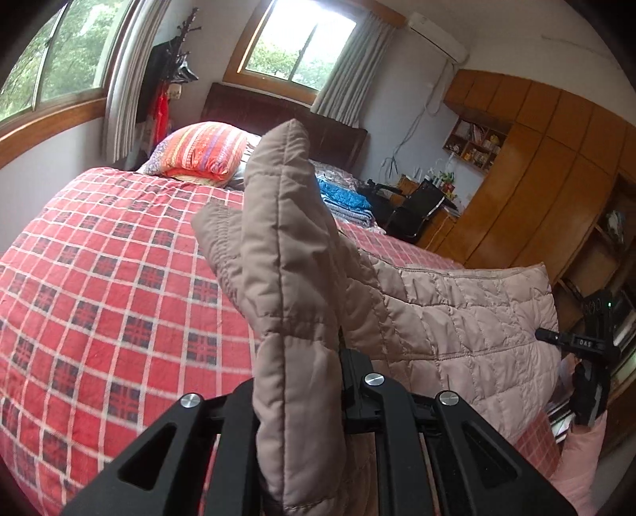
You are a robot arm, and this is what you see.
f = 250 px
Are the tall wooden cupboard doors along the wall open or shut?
The tall wooden cupboard doors are shut.
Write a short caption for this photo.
A gripper holds up a quilted item beside a bed in a bedroom with wooden cabinets.
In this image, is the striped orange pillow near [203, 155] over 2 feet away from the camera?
yes
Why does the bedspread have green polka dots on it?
The bedspread doesn't have green polka dots; it is red with a white and dark plaid pattern.
